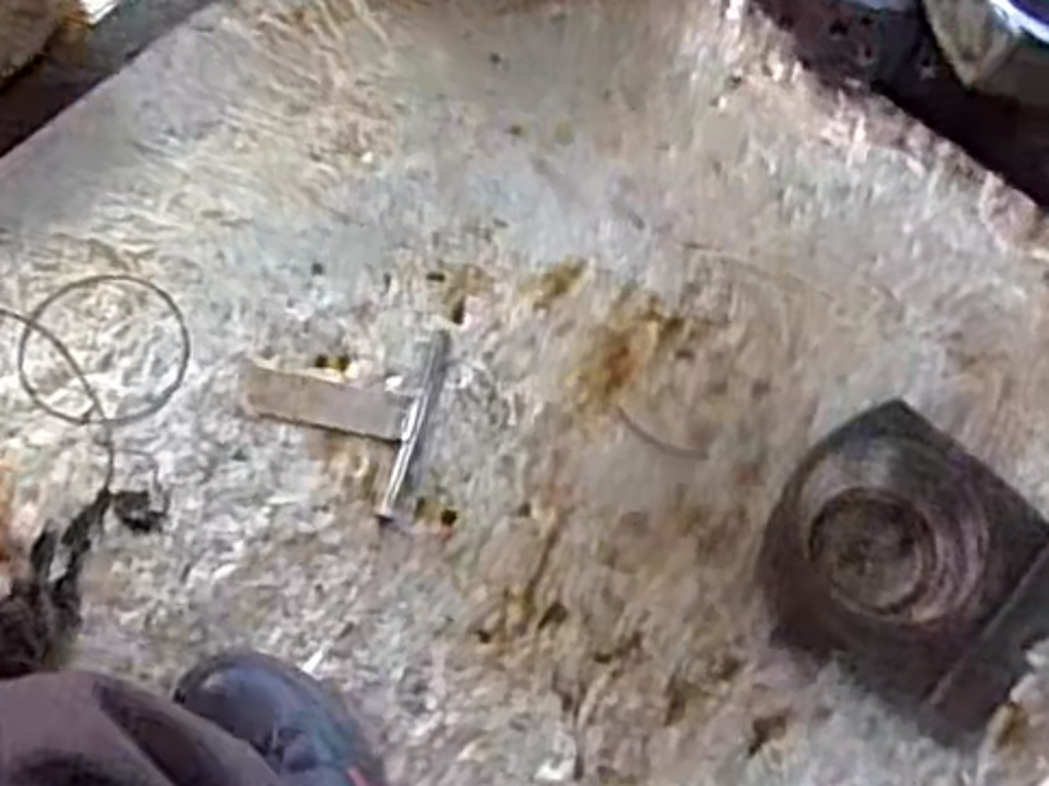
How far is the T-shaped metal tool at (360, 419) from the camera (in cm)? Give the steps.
Edge pixels: (241, 380), (446, 380)
Physical size across the line of sight ≈ 15.1 cm
Size in the image = 446 − 241 = 205 px
Focal length ≈ 1250 px
Depth = focal length × physical size / size in the image = 1250 × 15.1 / 205 = 92.1 cm
